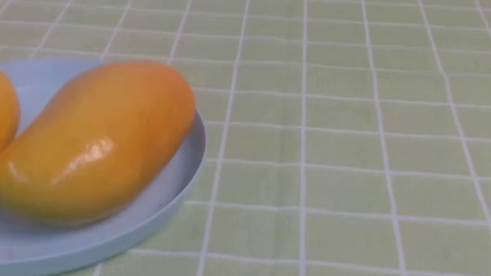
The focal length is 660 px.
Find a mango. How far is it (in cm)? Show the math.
Location: (115, 124)
Opposite edges: (49, 102), (143, 188)
Apparent size = √((143 - 49)² + (188 - 102)²) = 127 px
Physical size ≈ 6.2 cm
Distance from the camera = focal length · physical size / apparent size = 660 · 6.2 / 127 = 32.2 cm
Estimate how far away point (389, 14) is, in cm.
52.8
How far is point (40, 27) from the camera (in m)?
0.48
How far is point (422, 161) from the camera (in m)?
0.38
